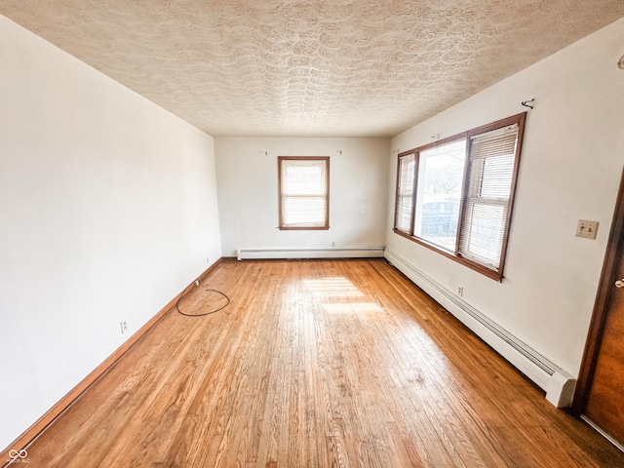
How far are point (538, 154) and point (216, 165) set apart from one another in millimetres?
4562

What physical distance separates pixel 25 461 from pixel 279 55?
2.83 meters

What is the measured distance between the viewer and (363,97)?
2547 mm

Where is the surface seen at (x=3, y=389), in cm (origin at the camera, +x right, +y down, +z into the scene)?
(-163, 82, 128)

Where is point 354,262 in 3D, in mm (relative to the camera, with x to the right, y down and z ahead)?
(844, 572, 4809)

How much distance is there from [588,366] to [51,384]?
3361 millimetres

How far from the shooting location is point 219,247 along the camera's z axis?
488cm

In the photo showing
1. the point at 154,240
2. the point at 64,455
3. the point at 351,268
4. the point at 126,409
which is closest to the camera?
the point at 64,455

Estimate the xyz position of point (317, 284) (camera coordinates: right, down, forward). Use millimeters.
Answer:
(83, 776, 3734)

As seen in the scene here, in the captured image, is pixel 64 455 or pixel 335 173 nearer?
pixel 64 455

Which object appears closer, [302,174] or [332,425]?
[332,425]

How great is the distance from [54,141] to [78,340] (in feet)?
4.48

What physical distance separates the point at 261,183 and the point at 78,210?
3.16m

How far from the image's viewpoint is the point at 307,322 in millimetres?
2670

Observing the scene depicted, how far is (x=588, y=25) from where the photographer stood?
1.39m

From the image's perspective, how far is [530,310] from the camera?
1896 mm

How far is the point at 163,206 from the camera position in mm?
2885

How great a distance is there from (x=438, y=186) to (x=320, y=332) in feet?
8.23

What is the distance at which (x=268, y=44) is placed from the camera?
1.59 metres

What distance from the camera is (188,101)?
2.66 meters

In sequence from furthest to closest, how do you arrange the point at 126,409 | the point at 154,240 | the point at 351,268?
the point at 351,268, the point at 154,240, the point at 126,409

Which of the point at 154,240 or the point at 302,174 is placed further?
the point at 302,174

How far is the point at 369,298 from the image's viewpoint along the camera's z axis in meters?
3.22
